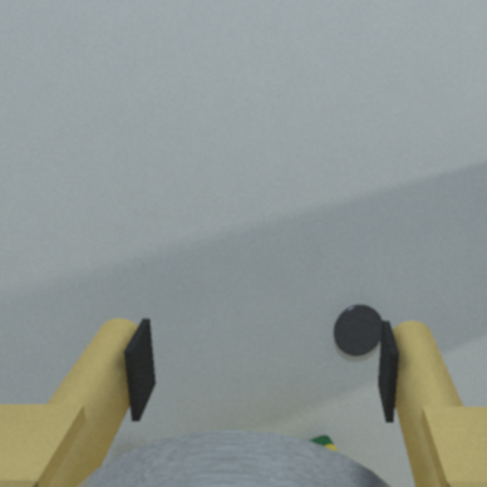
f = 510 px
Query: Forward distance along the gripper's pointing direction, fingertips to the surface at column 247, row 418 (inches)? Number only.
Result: 1.2
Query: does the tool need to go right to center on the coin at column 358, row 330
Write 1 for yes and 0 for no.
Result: 1
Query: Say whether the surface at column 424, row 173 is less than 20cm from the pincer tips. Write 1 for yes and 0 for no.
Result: 1
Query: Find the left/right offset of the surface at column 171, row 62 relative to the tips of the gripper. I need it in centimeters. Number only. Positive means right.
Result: -3.4
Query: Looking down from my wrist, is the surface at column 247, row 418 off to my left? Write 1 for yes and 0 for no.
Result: 1
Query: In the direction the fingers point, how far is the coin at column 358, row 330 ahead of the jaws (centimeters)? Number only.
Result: 4.7
